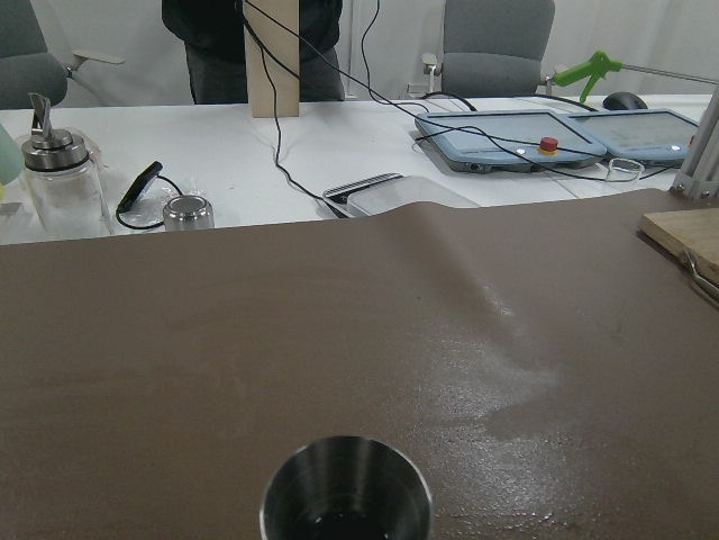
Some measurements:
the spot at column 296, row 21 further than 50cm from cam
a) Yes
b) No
a)
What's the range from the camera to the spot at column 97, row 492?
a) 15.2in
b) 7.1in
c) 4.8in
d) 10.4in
d)
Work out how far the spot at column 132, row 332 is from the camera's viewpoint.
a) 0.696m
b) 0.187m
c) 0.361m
c)
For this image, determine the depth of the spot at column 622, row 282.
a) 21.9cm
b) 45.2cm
b)
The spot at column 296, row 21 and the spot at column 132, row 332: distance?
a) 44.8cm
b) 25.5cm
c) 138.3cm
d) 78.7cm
d)
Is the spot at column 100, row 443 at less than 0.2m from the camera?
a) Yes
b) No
b)
